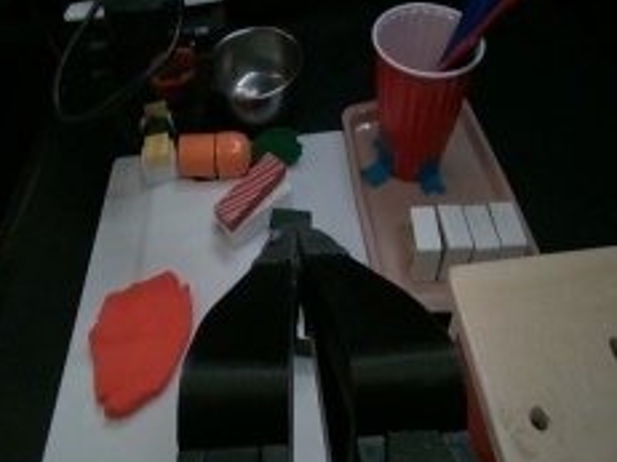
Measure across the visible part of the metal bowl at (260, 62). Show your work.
Actual span ≈ 11.7 cm
Opposite edges: (232, 111), (272, 26)
Span in pixels = √((272 − 232)² + (111 − 26)²) = 94 px
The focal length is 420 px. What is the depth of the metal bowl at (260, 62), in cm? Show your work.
Depth = focal length × actual span ÷ span in pixels = 420 × 11.7 ÷ 94 = 52.3 cm
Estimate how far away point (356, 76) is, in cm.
54.2
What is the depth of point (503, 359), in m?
0.216
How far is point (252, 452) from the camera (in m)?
0.071
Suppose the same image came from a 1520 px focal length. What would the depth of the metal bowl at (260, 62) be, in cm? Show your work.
Depth = focal length × actual span ÷ span in pixels = 1520 × 11.7 ÷ 94 = 189.2 cm
